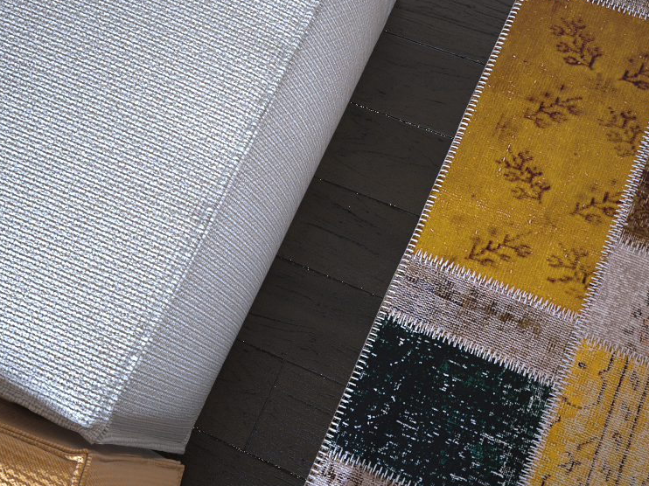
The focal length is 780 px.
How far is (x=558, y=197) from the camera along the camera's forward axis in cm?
124

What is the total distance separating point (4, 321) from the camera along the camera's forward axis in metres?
0.91

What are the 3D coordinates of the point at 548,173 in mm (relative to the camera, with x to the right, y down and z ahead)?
(367, -114, 1251)

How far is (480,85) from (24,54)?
0.72 metres

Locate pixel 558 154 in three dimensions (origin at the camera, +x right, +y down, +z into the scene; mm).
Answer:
(385, -146, 1258)

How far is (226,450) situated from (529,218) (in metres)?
0.60

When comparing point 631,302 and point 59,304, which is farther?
point 631,302

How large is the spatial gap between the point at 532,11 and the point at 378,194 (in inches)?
16.9

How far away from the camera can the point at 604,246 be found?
1202 mm

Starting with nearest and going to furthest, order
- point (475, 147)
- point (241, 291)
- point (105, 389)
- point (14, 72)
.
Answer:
point (105, 389), point (14, 72), point (241, 291), point (475, 147)

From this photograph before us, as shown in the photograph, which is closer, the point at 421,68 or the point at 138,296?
the point at 138,296

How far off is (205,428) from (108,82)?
0.55 metres

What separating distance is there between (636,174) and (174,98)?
74 cm

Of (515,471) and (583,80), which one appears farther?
(583,80)

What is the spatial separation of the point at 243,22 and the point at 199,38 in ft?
0.19

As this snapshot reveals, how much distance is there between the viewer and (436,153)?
1.30m

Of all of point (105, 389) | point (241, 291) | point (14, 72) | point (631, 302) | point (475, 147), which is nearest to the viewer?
point (105, 389)

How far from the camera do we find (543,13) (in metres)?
1.34

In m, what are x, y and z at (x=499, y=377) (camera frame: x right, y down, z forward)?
(0.27, 0.20, 1.16)

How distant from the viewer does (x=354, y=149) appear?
4.32ft

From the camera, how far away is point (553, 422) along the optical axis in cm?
113

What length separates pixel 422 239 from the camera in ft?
4.08

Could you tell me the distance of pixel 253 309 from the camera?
1.25 meters
